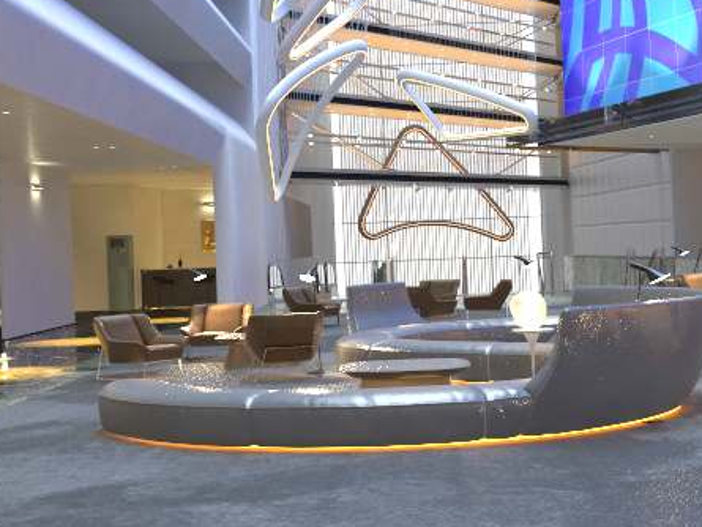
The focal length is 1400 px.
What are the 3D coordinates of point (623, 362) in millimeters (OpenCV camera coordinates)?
(2078, 749, 10608)

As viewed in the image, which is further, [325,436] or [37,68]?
[37,68]

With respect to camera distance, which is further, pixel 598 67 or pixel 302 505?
pixel 598 67

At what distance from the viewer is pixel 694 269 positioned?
41.2 metres

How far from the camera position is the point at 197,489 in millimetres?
8928

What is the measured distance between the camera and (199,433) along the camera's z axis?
1067 cm

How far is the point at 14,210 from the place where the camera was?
89.6ft

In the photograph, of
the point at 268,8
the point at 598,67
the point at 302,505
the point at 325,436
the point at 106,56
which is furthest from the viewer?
the point at 598,67

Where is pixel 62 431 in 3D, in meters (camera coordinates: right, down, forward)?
(-2.49, 1.45, 12.21)

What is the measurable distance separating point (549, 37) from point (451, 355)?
4568 cm

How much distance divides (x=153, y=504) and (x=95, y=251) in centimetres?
3105

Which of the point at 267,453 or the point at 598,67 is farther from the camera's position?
the point at 598,67

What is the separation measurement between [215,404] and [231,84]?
2883 centimetres

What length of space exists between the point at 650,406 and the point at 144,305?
2894 cm

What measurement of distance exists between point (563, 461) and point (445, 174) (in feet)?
140

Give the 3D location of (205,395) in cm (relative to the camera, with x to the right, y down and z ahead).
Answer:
(-111, 101, 1079)

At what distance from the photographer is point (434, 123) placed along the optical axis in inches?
1565

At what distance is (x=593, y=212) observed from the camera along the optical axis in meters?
55.4

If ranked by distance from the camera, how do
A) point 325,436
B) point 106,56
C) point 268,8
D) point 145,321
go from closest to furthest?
point 325,436, point 145,321, point 106,56, point 268,8

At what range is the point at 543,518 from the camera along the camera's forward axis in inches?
297

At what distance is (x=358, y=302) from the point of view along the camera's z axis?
1843 centimetres

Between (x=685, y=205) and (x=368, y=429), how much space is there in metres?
36.7

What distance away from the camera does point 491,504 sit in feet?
26.3
